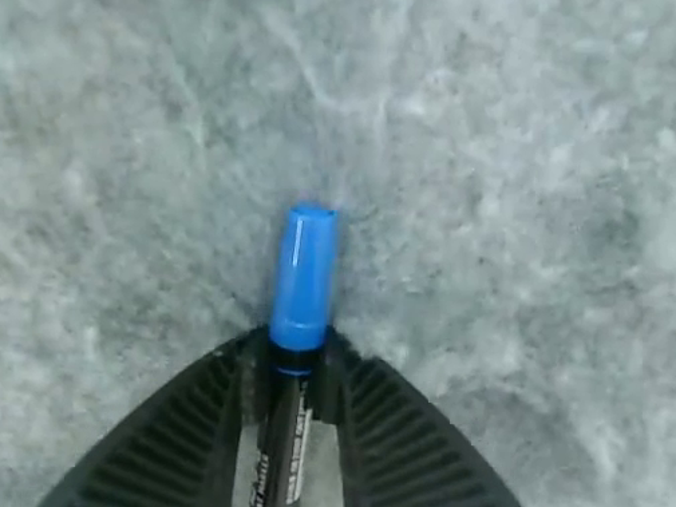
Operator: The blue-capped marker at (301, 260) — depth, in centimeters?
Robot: Somewhere near 11.3 centimeters.
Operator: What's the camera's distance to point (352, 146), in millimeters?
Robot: 111 millimeters or so.
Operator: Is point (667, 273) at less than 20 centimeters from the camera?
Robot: yes
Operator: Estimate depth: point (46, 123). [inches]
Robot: Roughly 4.3 inches from the viewpoint.
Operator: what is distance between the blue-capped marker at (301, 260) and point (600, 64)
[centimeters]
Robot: It comes to 6.4 centimeters.
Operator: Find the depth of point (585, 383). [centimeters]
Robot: About 12.7 centimeters.
